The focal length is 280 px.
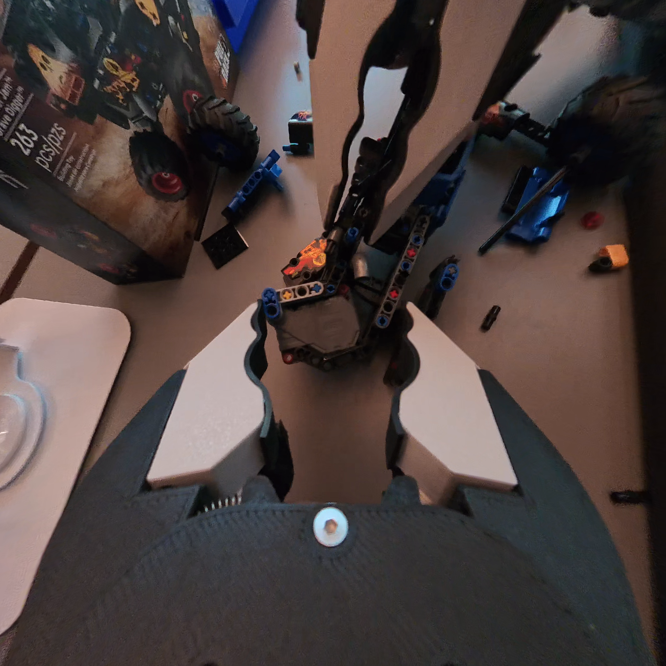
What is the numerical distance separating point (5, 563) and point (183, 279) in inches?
8.92

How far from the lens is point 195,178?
24.5 centimetres

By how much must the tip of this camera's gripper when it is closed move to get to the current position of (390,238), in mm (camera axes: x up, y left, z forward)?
(38, -32, 5)

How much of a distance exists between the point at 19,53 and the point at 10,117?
3.1cm

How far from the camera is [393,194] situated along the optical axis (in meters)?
0.126

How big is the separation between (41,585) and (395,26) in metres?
0.183

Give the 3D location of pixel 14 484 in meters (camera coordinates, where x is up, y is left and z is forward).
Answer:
(-0.111, 0.234, 0.205)

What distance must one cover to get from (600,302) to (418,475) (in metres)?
0.180

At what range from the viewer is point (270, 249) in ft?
0.750

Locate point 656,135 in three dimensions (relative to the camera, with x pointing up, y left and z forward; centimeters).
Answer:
(10.4, -17.1, 14.7)

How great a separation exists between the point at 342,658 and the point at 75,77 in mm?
259

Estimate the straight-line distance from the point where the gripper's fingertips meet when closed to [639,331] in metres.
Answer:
0.173

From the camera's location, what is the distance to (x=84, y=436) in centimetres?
20.6

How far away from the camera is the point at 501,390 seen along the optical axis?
8.2 centimetres

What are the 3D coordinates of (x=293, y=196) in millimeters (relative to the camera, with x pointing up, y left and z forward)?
(117, 34, 240)

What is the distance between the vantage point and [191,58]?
0.235 metres

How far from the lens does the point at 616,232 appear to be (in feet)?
0.585

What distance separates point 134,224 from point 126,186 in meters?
0.024

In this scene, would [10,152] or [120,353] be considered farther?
[120,353]

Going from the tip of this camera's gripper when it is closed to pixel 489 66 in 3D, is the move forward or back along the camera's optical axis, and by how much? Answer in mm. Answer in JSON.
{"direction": "back", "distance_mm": 49}

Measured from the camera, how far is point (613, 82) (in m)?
0.148

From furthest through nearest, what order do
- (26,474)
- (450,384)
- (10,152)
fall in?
(26,474), (10,152), (450,384)

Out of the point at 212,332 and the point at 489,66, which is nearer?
the point at 489,66

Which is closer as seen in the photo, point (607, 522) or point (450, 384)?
point (450, 384)

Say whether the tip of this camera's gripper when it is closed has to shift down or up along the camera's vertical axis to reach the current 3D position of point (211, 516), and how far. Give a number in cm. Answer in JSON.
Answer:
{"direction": "down", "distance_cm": 4.9}

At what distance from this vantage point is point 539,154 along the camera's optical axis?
0.205m

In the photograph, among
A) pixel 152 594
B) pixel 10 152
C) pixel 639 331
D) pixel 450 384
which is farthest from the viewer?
pixel 639 331
